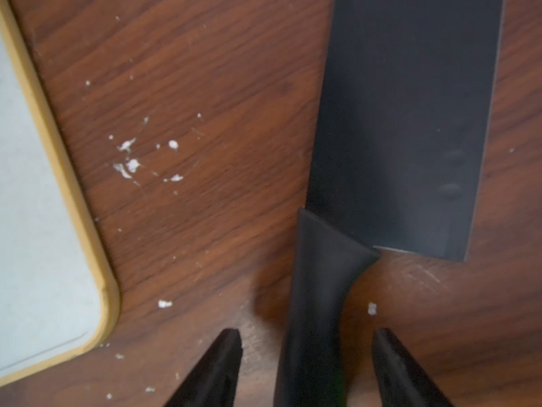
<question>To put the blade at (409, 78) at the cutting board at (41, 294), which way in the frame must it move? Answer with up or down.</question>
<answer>down</answer>
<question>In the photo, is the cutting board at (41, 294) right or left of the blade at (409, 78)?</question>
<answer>left</answer>
